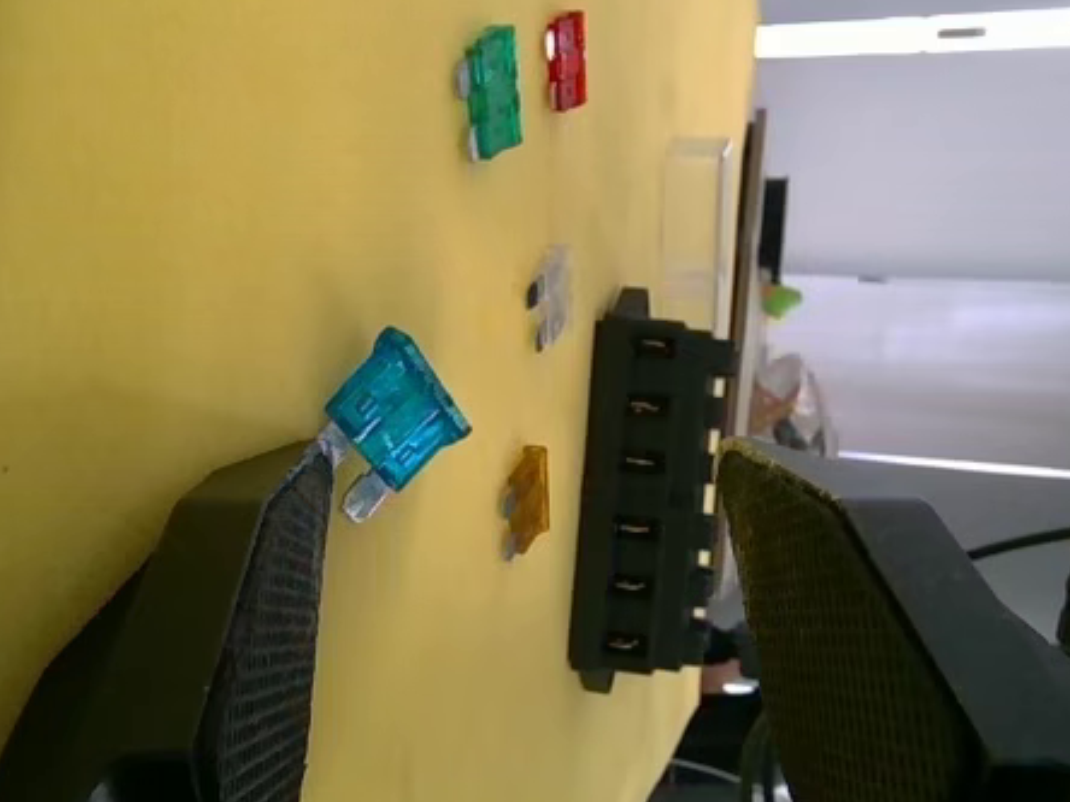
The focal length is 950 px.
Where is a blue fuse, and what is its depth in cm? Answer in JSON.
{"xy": [394, 410], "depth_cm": 11.6}
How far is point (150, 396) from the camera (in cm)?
8.2
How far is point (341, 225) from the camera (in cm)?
11.2
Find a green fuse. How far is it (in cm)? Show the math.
Position in the image: (490, 66)
Opposite edges: (484, 30), (491, 155)
Span in the image = sqrt((491 - 484)^2 + (155 - 30)^2) = 125 px
Physical span: about 1.9 cm
Depth = focal length * physical span / span in the image = 950 * 1.9 / 125 = 14.4 cm
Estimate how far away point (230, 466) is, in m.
0.087
